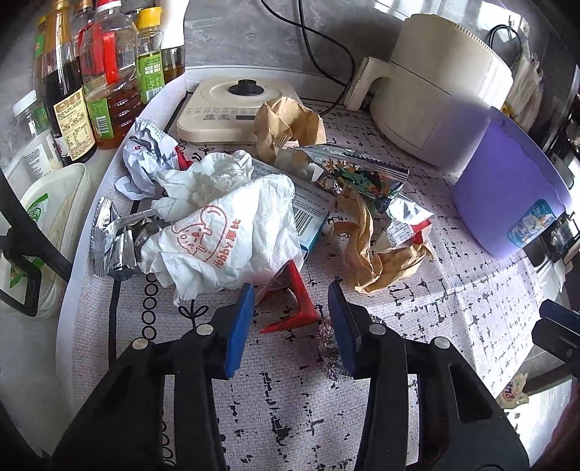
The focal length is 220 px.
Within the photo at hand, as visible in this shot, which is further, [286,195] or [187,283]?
[286,195]

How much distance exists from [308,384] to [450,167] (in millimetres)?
401

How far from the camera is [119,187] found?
158 millimetres

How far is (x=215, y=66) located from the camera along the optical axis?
12.81 inches

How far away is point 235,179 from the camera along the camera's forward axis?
0.149 meters

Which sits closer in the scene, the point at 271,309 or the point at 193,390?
the point at 193,390

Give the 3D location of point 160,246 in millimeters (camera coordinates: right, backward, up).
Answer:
(-71, -109, -8)

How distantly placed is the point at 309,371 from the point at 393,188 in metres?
0.133

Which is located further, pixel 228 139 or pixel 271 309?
pixel 228 139

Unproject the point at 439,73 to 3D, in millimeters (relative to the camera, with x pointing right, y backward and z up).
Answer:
(214, -200, 226)

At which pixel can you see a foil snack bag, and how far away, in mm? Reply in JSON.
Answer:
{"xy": [359, 174], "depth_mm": 148}

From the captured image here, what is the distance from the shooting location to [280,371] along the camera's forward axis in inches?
4.79

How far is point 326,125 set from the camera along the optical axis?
1.073ft

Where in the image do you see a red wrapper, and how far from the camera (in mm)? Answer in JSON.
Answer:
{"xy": [303, 307], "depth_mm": 118}

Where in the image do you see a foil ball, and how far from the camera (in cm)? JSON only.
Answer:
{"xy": [330, 348], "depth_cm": 11.4}

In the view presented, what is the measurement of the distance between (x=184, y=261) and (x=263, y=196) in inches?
2.30

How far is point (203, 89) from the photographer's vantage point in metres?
0.290

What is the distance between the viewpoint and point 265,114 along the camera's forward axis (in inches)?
7.51

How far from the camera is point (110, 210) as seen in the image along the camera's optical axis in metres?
0.133

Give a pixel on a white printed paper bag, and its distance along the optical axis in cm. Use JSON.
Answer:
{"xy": [225, 239], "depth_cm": 12.0}

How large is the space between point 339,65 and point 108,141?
0.438 m
